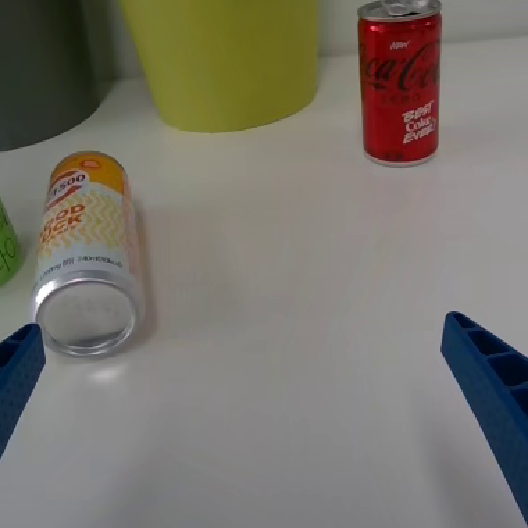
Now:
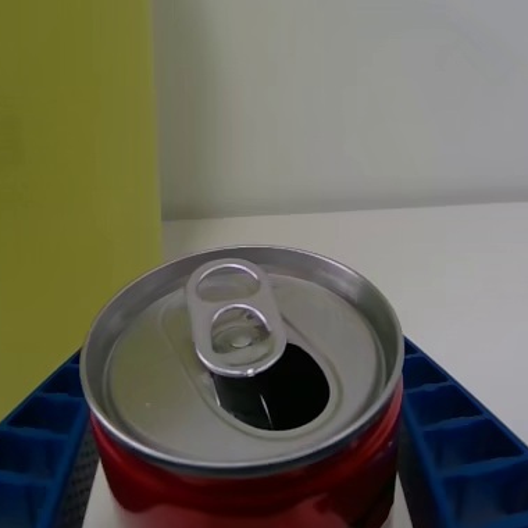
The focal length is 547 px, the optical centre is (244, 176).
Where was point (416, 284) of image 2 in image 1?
[448, 71]
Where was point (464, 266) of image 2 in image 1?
[475, 63]
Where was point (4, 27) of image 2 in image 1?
out of view
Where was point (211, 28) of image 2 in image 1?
out of view
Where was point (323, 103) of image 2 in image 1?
out of view
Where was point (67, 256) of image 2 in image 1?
[290, 40]
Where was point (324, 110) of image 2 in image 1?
out of view
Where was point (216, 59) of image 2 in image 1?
out of view
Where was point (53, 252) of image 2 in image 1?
[286, 37]
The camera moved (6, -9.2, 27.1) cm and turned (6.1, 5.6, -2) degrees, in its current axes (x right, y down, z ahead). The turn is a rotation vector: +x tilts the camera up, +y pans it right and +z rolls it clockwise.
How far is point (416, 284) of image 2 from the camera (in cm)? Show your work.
Same point in image 1: (448, 71)
Lens distortion: small
Corrected for the turn = (448, 71) rotated by (-6.1, -5.6, 2) degrees = (389, 139)
Parallax in y = 139 - 284 = -145 px
Pixels from centre = 139 - 176 = -37 px
Depth = (focal length * move down - pixels from centre * move ahead) / parallax = (547 * (-9.2) - (-37) * 27.1) / (-145) = (-5032.4 - (-1002.7)) / (-145) = -4029.7 / (-145) = 27.8 cm
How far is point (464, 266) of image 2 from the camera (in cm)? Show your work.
Same point in image 1: (475, 63)
Lens distortion: small
Corrected for the turn = (475, 63) rotated by (-6.1, -5.6, 2) degrees = (414, 132)
Parallax in y = 132 - 266 = -134 px
Pixels from centre = 132 - 176 = -44 px
Depth = (focal length * move down - pixels from centre * move ahead) / parallax = (547 * (-9.2) - (-44) * 27.1) / (-134) = (-5032.4 - (-1192.4)) / (-134) = -3840 / (-134) = 28.7 cm
